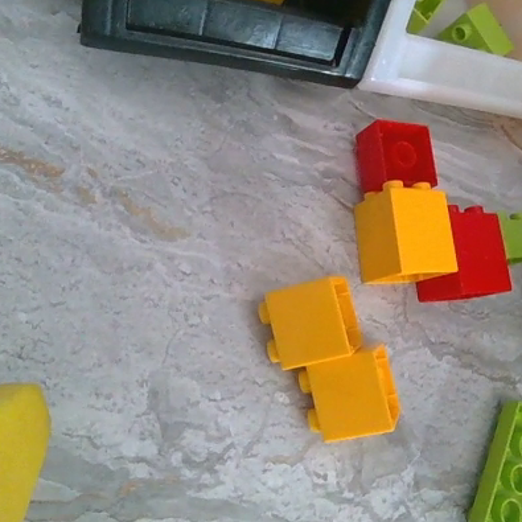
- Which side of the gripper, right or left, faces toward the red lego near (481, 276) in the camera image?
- Right.
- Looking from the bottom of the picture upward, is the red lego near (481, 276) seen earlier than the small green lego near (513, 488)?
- No.
